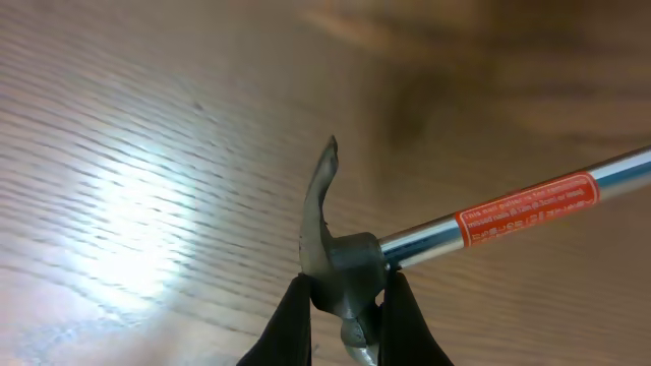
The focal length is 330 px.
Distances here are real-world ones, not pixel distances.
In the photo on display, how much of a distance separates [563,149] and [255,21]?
0.532 feet

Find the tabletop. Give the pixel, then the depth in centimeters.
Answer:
(153, 153), 15.4 centimeters

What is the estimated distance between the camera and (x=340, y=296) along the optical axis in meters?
0.082

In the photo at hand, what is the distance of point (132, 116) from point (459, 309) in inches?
7.85

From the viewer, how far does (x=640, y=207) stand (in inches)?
7.04

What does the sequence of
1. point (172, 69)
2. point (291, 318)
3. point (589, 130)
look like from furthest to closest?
1. point (589, 130)
2. point (172, 69)
3. point (291, 318)

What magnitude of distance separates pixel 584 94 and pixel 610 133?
0.088ft

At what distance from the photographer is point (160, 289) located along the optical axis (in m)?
0.174

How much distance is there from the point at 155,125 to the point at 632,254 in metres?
0.265

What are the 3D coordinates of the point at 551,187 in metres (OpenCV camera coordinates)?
(0.060, 0.002, 0.085)

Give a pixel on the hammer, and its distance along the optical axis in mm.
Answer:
(448, 229), 88 mm

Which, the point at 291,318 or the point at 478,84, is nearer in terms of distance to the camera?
the point at 291,318

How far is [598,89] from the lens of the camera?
159 mm

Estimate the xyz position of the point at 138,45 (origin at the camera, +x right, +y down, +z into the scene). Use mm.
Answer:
(-79, -59, 141)

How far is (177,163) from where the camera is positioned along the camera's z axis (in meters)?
0.156

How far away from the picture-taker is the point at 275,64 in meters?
0.147

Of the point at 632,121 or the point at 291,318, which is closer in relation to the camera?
the point at 291,318

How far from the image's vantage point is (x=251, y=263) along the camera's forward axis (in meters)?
0.173

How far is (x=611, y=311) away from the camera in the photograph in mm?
198
